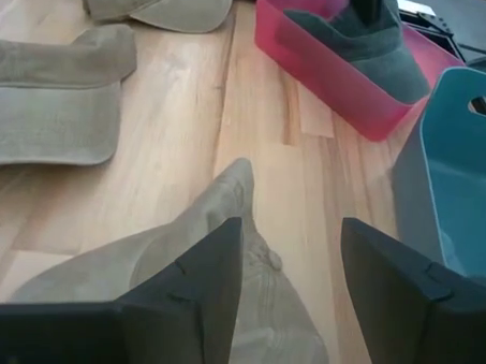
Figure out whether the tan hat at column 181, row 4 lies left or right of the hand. left
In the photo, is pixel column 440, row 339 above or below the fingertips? below
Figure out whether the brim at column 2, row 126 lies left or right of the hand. left
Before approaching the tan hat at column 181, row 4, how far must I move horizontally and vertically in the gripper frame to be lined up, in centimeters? left 12.0, then up 10.3
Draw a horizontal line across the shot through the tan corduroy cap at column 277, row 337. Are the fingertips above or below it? above
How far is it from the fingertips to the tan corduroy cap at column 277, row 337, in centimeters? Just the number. 18.0
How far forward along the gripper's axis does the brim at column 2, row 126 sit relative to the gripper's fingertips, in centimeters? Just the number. 16.3
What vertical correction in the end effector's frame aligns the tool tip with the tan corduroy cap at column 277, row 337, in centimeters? down 14.8
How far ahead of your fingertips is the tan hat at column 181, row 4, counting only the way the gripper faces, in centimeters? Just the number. 41.4
